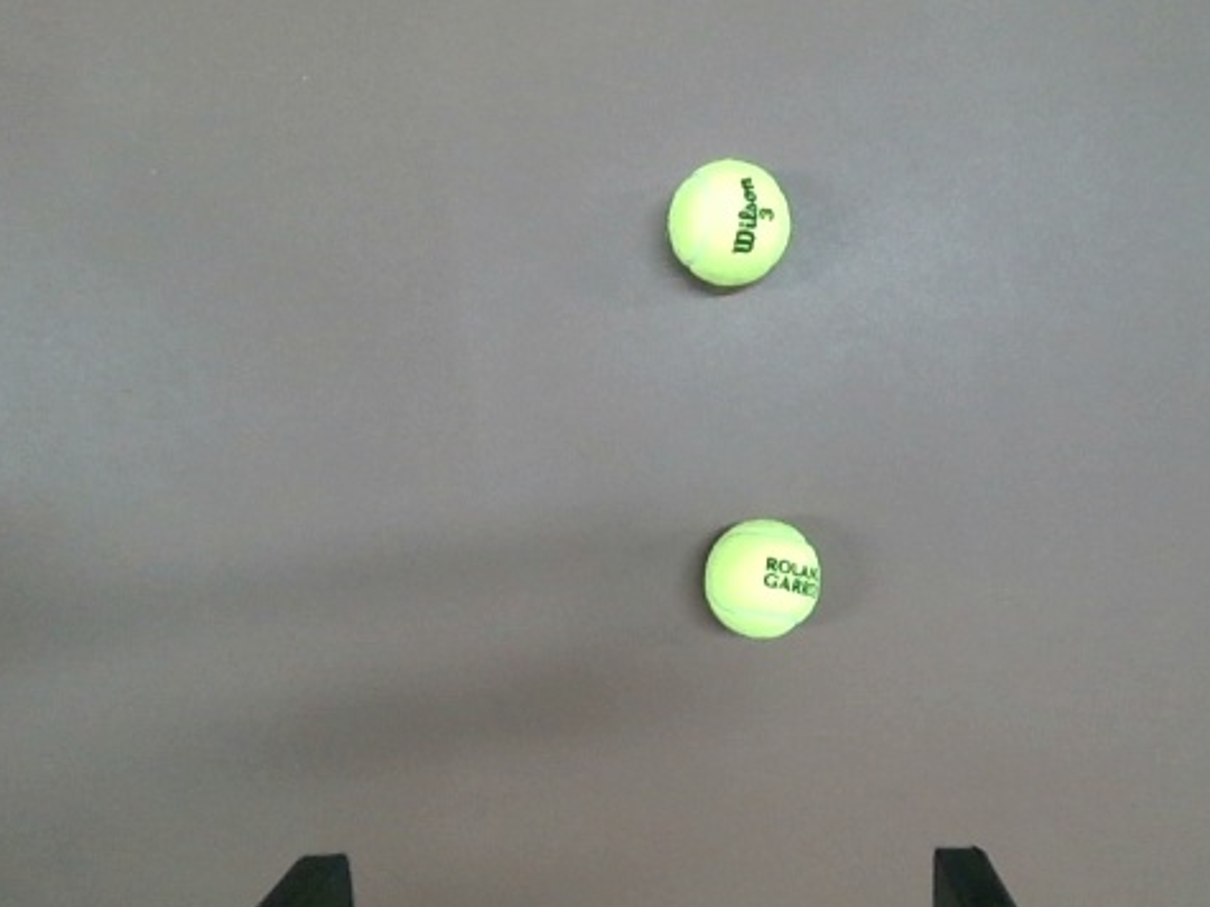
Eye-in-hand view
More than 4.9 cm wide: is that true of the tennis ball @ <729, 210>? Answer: yes
